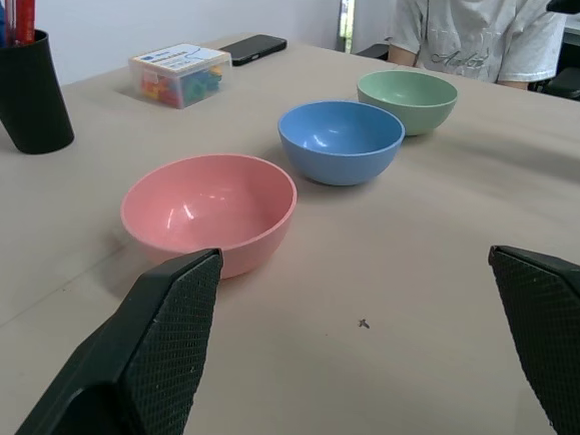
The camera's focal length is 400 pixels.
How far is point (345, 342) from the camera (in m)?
0.272
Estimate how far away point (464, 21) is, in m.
1.037
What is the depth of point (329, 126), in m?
0.486
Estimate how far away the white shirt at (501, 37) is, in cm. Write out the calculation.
Actual size ≈ 43.9 cm
Opposite edges: (391, 37), (562, 37)
Size in the image = 562 − 391 = 171 px
Distance = focal length × actual size / size in the image = 400 × 43.9 / 171 = 102.7 cm
